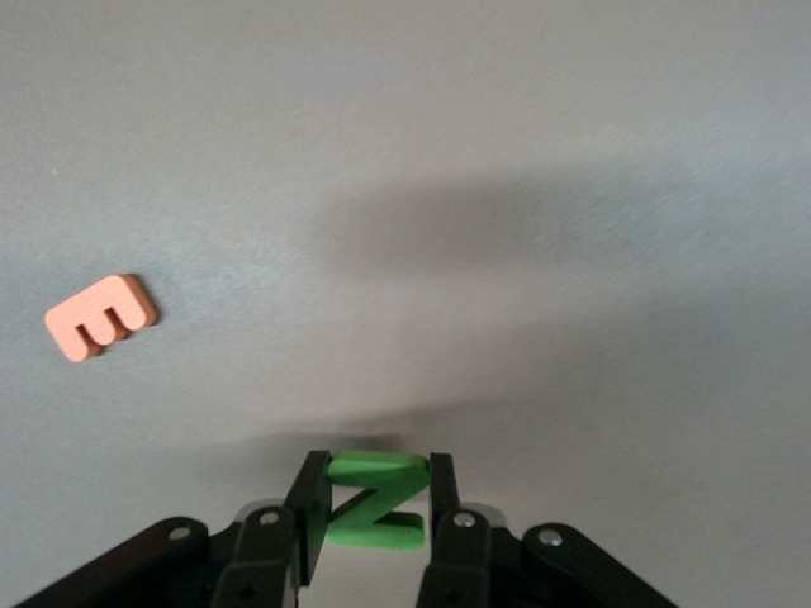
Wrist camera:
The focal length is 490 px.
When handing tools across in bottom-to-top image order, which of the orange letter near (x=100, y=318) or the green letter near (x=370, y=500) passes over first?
the green letter
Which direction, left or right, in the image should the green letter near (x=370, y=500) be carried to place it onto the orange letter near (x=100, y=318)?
left
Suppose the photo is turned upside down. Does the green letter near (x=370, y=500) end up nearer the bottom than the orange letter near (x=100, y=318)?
no
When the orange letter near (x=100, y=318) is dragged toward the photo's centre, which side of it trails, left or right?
left
